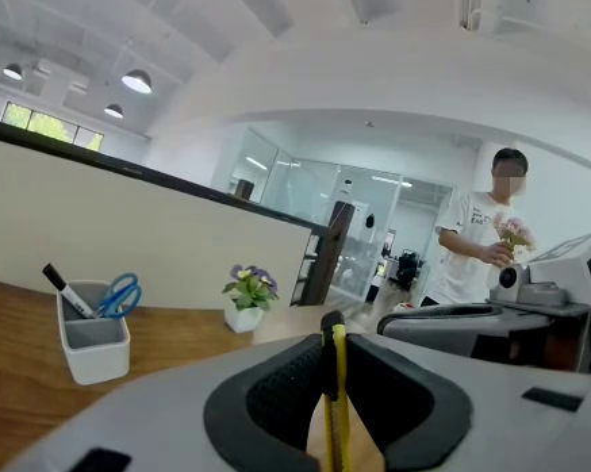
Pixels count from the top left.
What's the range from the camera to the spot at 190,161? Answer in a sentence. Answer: Seen from the camera, the spot at 190,161 lies at a depth of 330 centimeters.
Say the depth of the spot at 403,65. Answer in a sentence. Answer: Relative to the camera, the spot at 403,65 sits at a depth of 138 centimeters.
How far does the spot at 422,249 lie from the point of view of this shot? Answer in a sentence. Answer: From the lens, the spot at 422,249 is about 350 centimeters away.
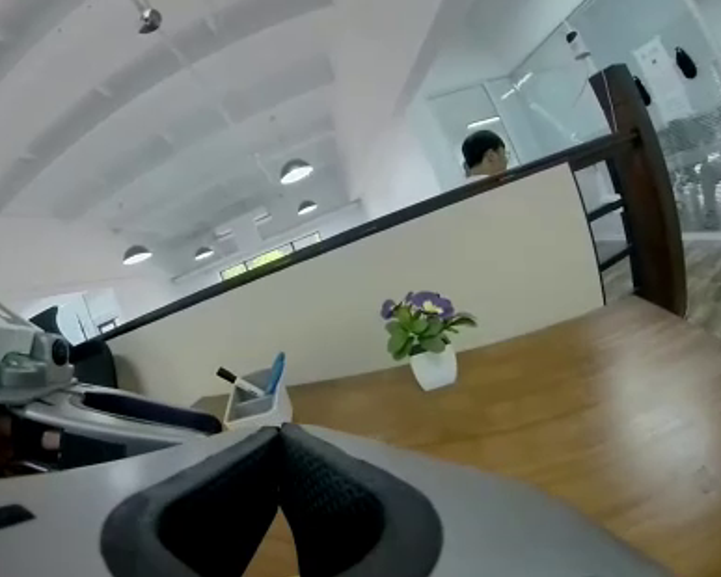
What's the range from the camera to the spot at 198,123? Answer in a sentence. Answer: Seen from the camera, the spot at 198,123 lies at a depth of 304 centimeters.
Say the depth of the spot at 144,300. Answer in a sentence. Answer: Relative to the camera, the spot at 144,300 sits at a depth of 440 centimeters.
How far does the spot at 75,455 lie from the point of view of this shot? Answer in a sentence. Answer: From the lens, the spot at 75,455 is about 7 centimeters away.
